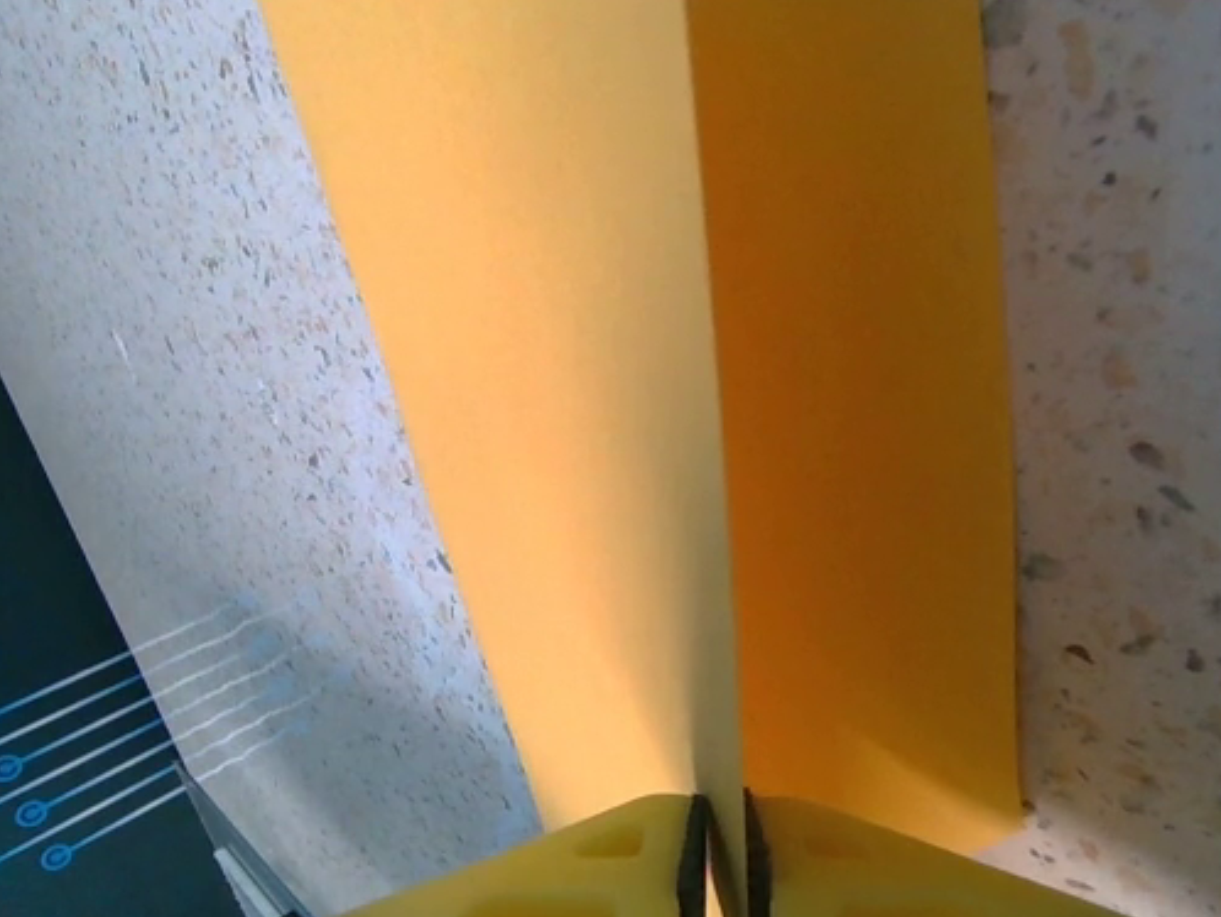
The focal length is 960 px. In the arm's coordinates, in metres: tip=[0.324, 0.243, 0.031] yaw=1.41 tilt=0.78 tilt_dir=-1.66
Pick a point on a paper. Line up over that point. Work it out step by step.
Paper: pixel (533, 324)
Going straight down, the gripper lands at: (721, 839)
Error right in the image ≈ -0.044 m
Error up in the image ≈ 0.038 m
Image right, in the arm's axes = (cos(yaw), sin(yaw)) = (cos(1.41), sin(1.41)) = (0.160, 0.987)
Image up, in the arm's axes = (-sin(yaw), cos(yaw)) = (-0.987, 0.160)
Move = error right * image right + error up * image up = -0.044 * (0.160, 0.987) + 0.038 * (-0.987, 0.160) = (-0.045, -0.037) m
Target = tip + move = (0.324, 0.243) + (-0.045, -0.037) = (0.279, 0.206) m
Length of the move = sqrt((-0.045)^2 + (-0.037)^2) = 0.058 m
Lined up before the move (within 0.02 m)? 0.058 >= 0.02, so no
